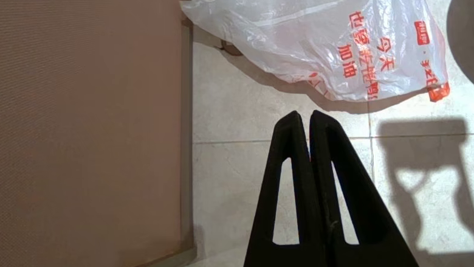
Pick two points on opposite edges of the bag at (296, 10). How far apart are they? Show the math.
Physical size: about 37.7 cm
Endpoints: (183, 10), (428, 10)
Size in the image = 428 - 183 = 245 px
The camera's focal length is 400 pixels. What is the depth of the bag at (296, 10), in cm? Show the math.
Depth = focal length * physical size / size in the image = 400 * 37.7 / 245 = 61.6 cm
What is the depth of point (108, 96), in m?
0.41
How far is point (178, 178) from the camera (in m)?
0.60
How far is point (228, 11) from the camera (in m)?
0.62
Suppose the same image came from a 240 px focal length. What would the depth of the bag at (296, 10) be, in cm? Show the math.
Depth = focal length * physical size / size in the image = 240 * 37.7 / 245 = 36.9 cm
